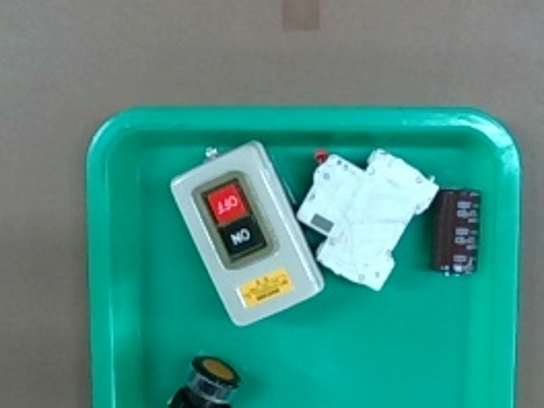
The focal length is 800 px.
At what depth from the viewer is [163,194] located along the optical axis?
0.516m

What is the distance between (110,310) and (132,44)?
16.8 centimetres

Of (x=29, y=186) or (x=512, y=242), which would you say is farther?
(x=29, y=186)

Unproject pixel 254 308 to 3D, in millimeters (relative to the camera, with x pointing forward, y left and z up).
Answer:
(468, 10, -61)

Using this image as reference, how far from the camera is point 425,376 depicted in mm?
510

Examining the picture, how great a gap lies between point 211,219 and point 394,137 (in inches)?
4.83

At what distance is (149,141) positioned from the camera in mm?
504

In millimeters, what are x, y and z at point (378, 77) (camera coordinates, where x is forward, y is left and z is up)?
(502, -67, 79)

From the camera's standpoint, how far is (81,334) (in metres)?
0.532

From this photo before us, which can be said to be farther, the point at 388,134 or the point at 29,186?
the point at 29,186

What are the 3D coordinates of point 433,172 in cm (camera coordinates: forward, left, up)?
(49.9, -10.2, 2.0)

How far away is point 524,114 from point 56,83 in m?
0.297

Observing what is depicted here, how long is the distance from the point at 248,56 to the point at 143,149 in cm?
8.8

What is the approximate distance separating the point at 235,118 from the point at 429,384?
0.210m

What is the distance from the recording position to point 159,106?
516mm

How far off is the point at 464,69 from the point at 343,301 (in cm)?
16.6

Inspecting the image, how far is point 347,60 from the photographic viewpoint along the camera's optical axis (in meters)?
0.503

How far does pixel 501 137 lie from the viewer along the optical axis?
47.0 cm

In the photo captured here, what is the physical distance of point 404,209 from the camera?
1.542 ft

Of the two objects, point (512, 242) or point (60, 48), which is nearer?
point (512, 242)

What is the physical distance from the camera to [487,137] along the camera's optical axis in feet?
1.545
